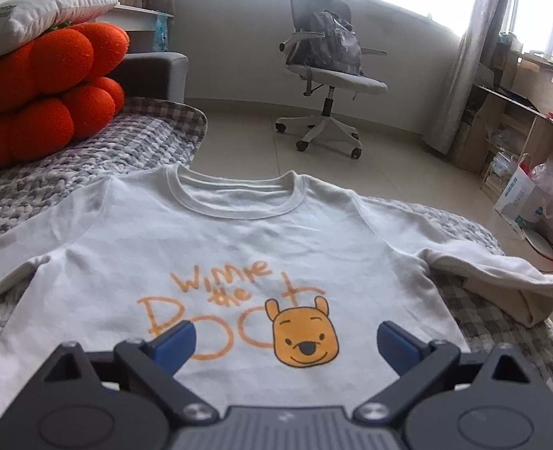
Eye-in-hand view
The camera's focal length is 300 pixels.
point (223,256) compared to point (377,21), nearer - point (223,256)
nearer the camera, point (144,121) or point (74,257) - point (74,257)
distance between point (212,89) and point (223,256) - 209.0 cm
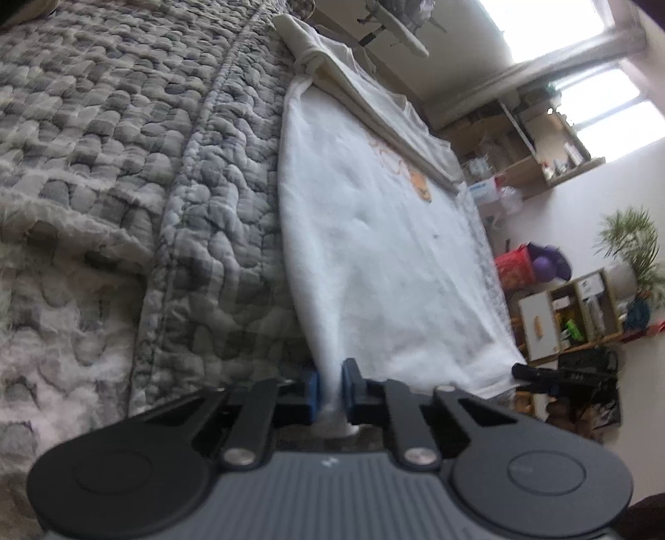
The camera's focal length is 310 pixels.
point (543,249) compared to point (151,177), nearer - point (151,177)
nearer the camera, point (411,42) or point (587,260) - point (411,42)
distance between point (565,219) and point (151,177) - 237.2 cm
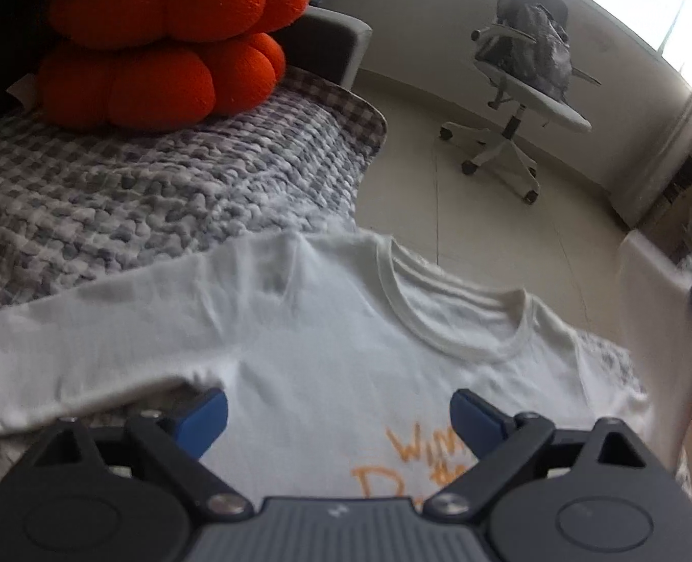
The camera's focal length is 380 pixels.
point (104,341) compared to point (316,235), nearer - point (104,341)
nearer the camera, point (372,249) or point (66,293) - point (66,293)
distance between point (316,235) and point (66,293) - 20.2 cm
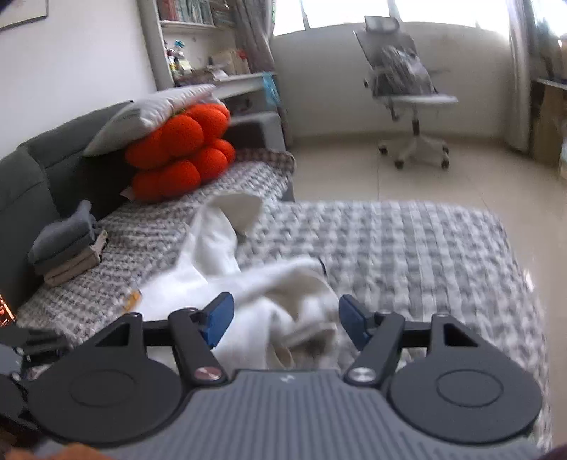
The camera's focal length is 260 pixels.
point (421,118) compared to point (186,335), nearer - point (186,335)
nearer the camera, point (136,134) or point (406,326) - point (406,326)
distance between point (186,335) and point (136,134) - 77.6 cm
